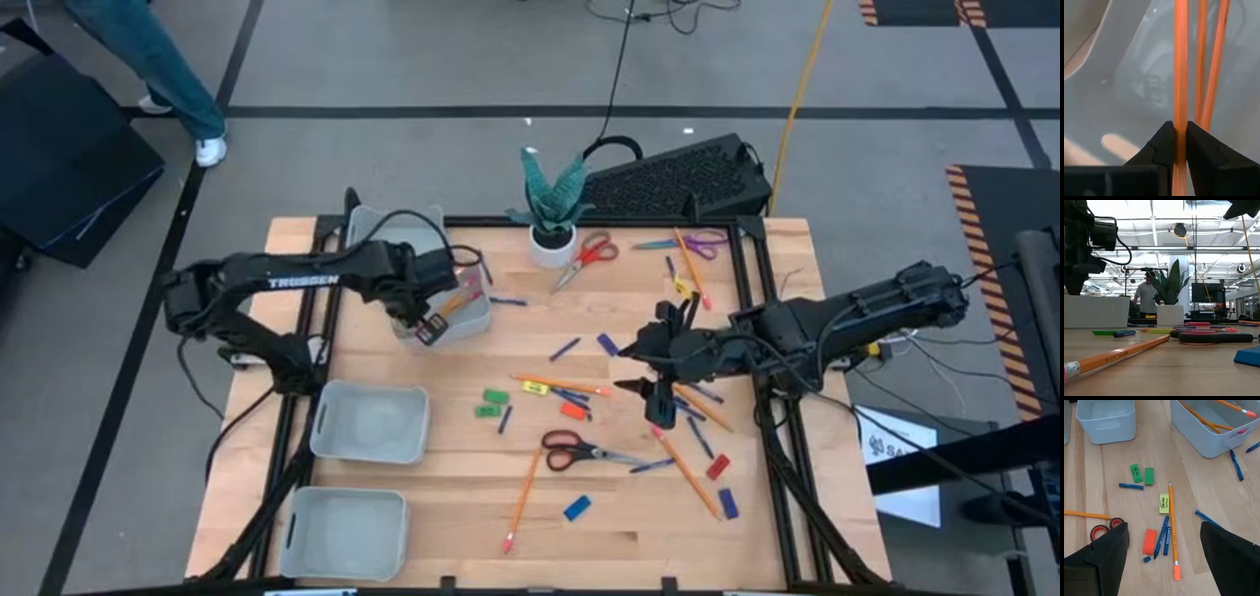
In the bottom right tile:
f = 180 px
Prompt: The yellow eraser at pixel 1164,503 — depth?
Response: Approximately 14.6 in.

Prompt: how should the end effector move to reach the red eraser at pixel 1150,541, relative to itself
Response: 0.2 in left, 5.4 in down and 7.4 in forward, gripper frame.

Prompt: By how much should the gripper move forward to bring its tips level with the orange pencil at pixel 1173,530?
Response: The orange pencil at pixel 1173,530 is 8.0 in ahead.

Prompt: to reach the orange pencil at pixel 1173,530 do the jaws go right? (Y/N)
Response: Y

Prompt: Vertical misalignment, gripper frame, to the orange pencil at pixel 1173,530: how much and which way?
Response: Should be 4.8 in down.

